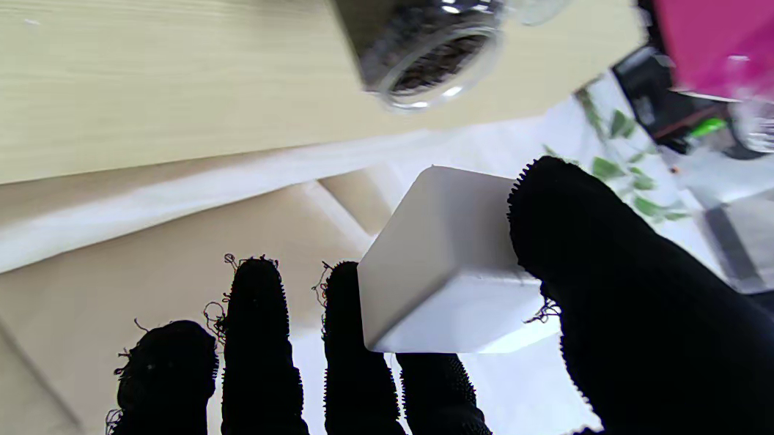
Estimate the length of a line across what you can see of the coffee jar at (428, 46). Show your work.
Real size ≈ 10.6 cm
Edge pixels: (351, 46), (500, 46)
Size in pixels = 500 - 351 = 149 px
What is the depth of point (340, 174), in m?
0.654
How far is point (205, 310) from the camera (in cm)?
48.4
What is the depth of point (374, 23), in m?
0.259
